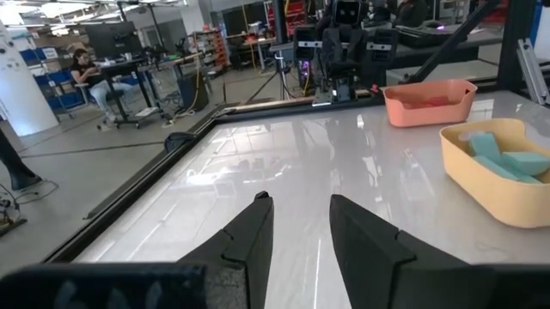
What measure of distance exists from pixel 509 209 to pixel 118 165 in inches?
110.97

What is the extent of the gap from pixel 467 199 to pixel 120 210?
1.441ft

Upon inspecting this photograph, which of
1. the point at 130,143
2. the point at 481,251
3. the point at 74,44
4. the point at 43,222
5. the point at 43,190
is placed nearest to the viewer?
the point at 481,251

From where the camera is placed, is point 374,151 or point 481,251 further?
point 374,151

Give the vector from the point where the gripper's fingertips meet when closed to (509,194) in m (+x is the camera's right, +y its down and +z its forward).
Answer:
(0.195, 0.014, 0.134)

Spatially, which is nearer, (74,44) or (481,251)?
(481,251)

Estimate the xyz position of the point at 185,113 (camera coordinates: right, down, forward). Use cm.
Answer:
(-114.6, -54.1, 346.4)

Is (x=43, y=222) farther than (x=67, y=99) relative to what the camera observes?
No

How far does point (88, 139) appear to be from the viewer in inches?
133.34

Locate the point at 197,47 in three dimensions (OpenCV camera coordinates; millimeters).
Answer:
(-1103, -1512, 3825)

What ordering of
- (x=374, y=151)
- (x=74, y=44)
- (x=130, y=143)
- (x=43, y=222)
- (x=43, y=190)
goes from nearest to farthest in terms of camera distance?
(x=374, y=151) → (x=43, y=222) → (x=43, y=190) → (x=130, y=143) → (x=74, y=44)

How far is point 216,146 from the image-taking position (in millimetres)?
527

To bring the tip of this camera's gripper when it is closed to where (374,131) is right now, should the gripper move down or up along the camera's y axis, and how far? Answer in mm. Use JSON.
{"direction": "up", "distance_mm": 60}

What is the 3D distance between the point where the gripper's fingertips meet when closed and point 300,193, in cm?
23.5

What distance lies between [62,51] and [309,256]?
15.145 feet

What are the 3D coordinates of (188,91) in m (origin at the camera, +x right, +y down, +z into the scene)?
(-1.155, -0.858, 3.625)

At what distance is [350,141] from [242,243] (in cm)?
38.8

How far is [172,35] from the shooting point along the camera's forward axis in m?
3.878

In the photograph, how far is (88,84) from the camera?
352.0 centimetres

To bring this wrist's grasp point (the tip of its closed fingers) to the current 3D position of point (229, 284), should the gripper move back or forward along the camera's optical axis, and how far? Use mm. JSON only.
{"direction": "back", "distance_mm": 65}

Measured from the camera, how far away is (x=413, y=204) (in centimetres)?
29.1

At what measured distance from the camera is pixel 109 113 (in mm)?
3601

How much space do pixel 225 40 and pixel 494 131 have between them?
4155 mm

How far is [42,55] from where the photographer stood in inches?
138.64

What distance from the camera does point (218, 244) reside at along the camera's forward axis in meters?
0.067

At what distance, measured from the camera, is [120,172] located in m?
2.381

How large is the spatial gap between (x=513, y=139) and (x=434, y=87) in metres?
0.189
